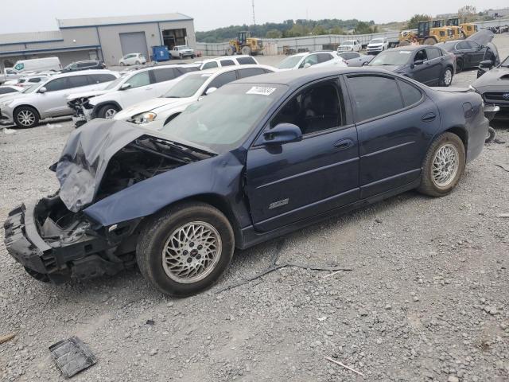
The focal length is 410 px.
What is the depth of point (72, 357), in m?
2.771
